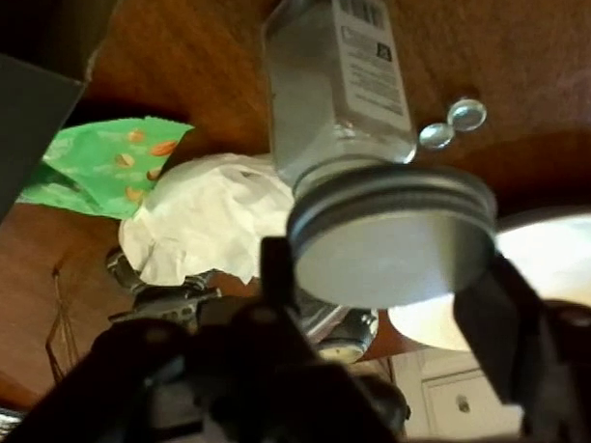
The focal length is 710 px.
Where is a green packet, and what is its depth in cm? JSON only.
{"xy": [96, 176], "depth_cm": 36.4}
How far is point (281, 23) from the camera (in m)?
0.286
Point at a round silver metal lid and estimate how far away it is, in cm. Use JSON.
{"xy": [391, 226], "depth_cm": 13.8}
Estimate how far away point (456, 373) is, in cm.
201.6
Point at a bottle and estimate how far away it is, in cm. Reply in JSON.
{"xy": [340, 115], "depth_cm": 24.1}
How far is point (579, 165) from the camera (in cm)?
42.1
